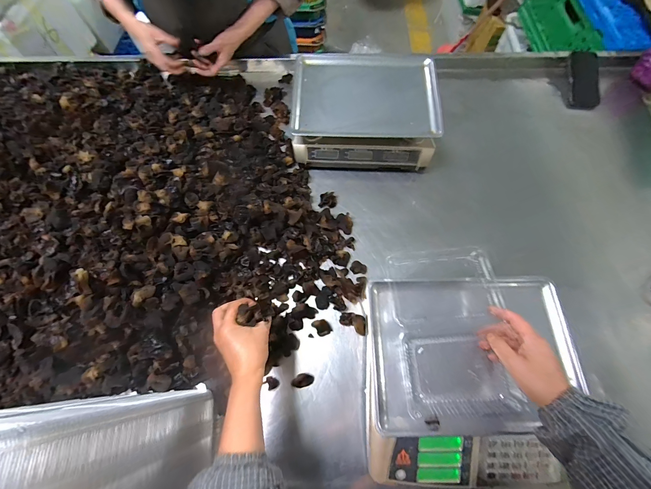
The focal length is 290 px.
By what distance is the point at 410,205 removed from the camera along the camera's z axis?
0.71 metres

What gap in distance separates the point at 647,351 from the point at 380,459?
64.3cm

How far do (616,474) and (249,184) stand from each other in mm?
711

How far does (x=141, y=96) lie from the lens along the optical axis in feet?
2.59

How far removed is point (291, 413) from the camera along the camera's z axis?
54.6cm

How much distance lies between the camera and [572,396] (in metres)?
0.36

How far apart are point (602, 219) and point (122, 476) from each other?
1.11 m

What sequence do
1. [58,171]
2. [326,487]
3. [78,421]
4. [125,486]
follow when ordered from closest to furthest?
[78,421], [125,486], [326,487], [58,171]

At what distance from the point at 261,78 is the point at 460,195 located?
66.1 cm

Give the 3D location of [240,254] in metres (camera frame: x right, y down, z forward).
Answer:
(-0.189, 0.023, 0.634)

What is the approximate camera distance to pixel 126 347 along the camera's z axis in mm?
546

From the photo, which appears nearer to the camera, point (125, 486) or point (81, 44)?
point (125, 486)

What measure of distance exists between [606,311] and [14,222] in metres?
1.36

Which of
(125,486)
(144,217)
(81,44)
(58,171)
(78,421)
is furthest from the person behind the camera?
(81,44)

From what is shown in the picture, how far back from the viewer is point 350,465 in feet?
1.69

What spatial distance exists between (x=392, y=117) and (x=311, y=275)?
1.368 ft

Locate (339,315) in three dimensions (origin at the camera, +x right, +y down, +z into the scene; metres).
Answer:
(0.030, 0.151, 0.611)

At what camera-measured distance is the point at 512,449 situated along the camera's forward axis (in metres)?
0.47

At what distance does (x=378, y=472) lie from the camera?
481 mm

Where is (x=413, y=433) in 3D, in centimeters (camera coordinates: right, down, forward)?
(13.6, 29.2, 44.3)

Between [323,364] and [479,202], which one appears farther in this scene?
[479,202]

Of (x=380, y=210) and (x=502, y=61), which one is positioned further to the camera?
(x=502, y=61)

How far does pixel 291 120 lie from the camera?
25.67 inches
